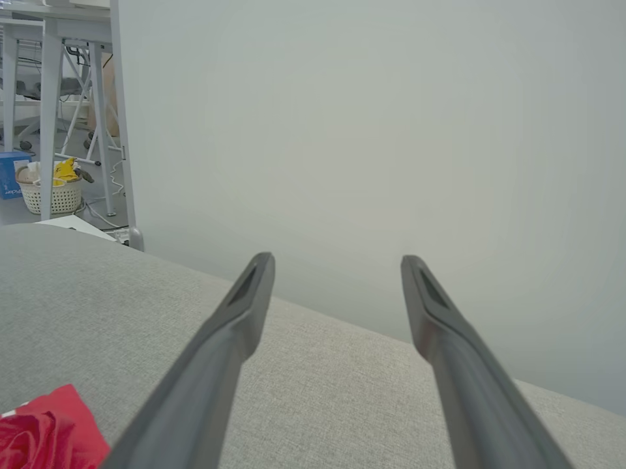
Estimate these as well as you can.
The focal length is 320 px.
- depth check: the surface at (x=495, y=412) vs the surface at (x=77, y=175), which is farther
Tell me briefly.
- The surface at (x=77, y=175), it's more distant.
- depth from camera for the surface at (x=353, y=114)
Tell me briefly.
- It's about 53.0 cm away.
- Estimate the distance from the camera to the surface at (x=606, y=247). Tell me briefly.
- Close to 44.5 cm.
- Would you say the surface at (x=503, y=94) lies more than 20 cm from where the camera is? Answer yes or no.
- Yes
- What's the z-distance of the surface at (x=544, y=85) from the camera? Tell me briefly.
- 41.5 cm or so.
- Q: distance between the surface at (x=77, y=175) and the surface at (x=544, y=85)? Tell me briefly.
- ~173.9 cm
- What's the range from the camera to the surface at (x=100, y=223)? Tell me briefly.
- It's about 144.7 cm away.
